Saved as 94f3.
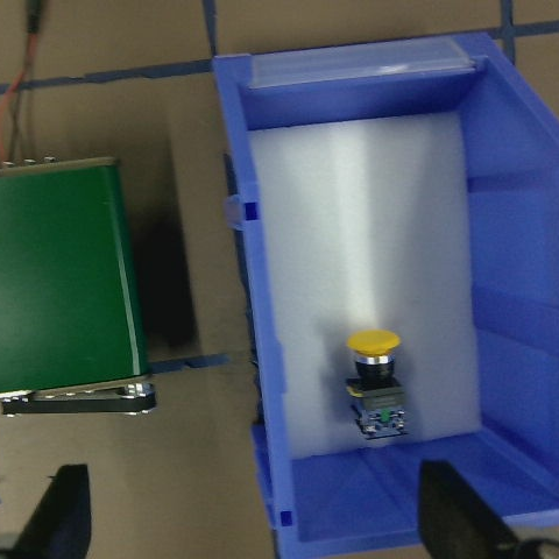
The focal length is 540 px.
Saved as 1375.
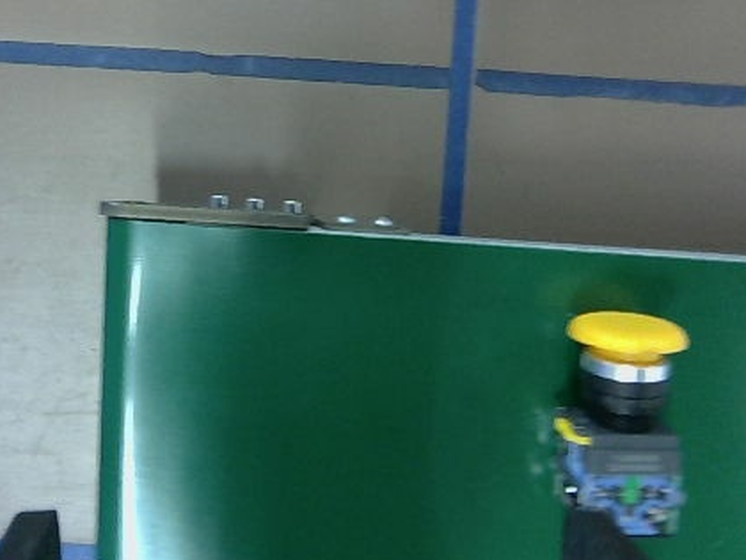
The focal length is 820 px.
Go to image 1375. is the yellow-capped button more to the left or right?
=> right
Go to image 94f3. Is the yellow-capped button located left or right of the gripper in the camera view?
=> right
